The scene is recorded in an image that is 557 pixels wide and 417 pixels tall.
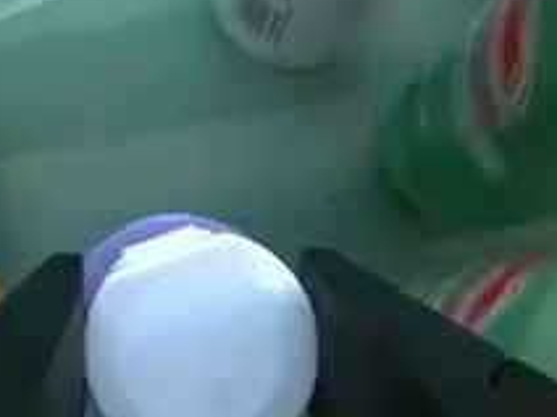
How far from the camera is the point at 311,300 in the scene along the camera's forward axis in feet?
0.322

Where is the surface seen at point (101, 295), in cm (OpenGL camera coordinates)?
(-2.0, -1.0, -9.6)

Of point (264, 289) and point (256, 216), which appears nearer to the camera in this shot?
point (264, 289)

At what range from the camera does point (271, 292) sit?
0.324 ft

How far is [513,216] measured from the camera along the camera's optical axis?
0.197 m

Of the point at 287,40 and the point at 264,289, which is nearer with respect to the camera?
the point at 264,289

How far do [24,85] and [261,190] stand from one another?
7.5cm

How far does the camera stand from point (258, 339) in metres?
0.098

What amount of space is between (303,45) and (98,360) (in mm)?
147

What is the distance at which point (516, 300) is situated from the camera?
13.6 cm

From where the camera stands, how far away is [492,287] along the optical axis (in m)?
0.154

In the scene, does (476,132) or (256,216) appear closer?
(476,132)

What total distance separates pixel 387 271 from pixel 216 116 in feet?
0.211

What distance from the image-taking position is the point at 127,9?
0.246 metres

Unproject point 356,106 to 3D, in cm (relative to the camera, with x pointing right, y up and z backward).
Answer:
(2.1, 3.0, -25.2)

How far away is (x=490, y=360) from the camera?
80 mm

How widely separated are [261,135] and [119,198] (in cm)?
4.5

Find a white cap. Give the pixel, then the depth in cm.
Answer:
(182,352), 9.6 cm
